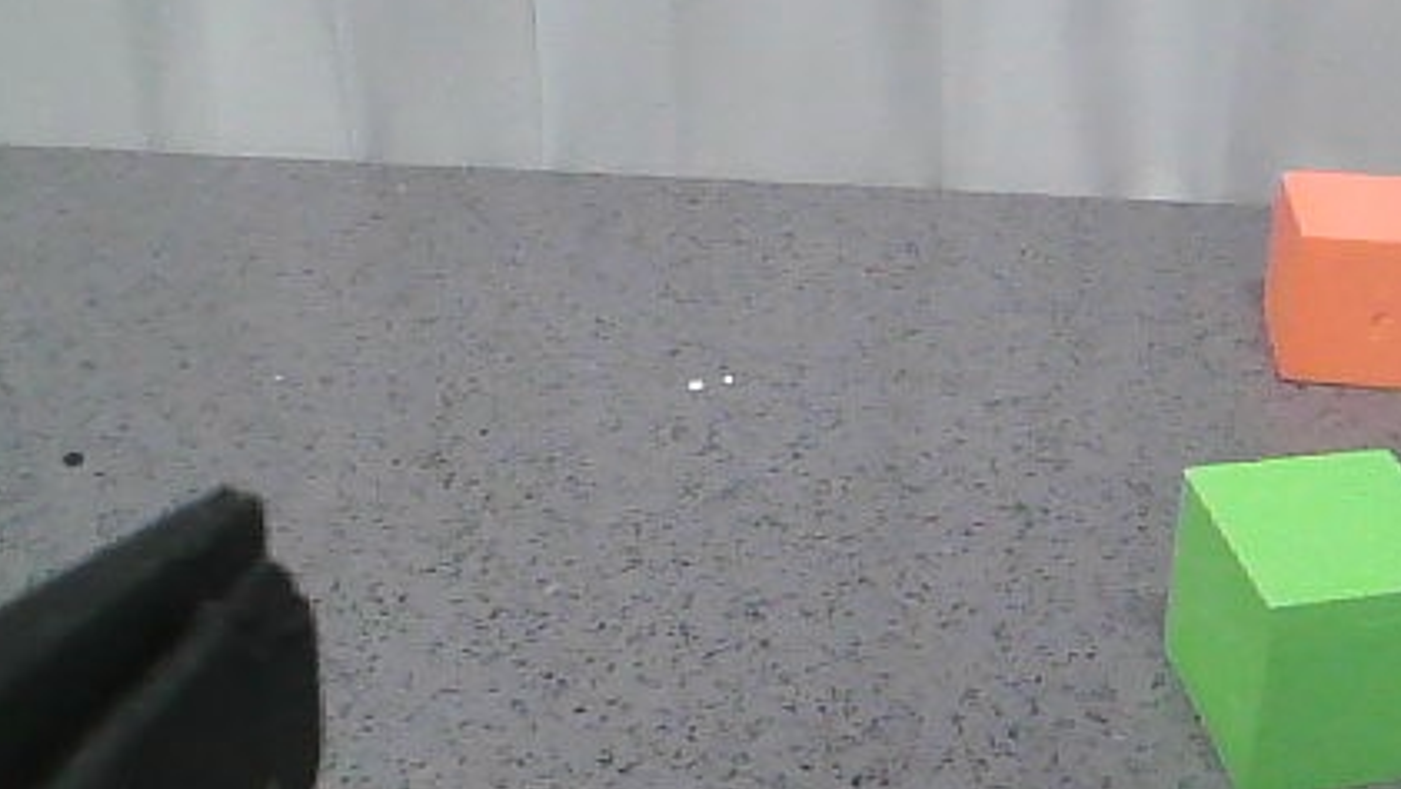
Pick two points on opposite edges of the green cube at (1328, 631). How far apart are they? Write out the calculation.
True size ≈ 8.4 cm
Endpoints: (1311, 458), (1344, 786)
Size in the image = √((1344 − 1311)² + (786 − 458)²) = 330 px
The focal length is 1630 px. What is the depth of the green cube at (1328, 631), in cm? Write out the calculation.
Depth = focal length × true size / size in the image = 1630 × 8.4 / 330 = 41.5 cm
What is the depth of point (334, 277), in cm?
65.6
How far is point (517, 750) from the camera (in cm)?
42.6
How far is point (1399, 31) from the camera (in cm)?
71.2
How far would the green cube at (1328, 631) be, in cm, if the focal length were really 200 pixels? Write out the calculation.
Depth = focal length × true size / size in the image = 200 × 8.4 / 330 = 5.1 cm
